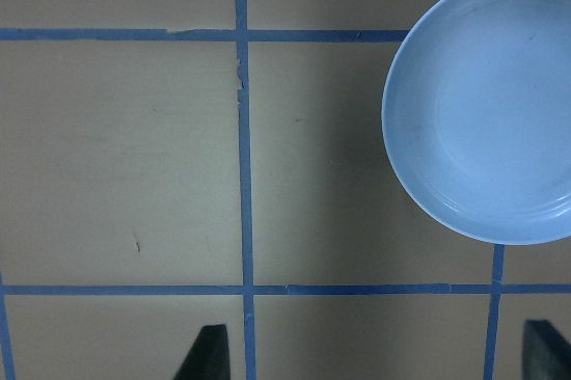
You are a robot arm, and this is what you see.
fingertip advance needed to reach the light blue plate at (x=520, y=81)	0.278 meters
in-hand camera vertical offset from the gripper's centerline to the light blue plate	0.097 meters up
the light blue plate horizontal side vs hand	Right
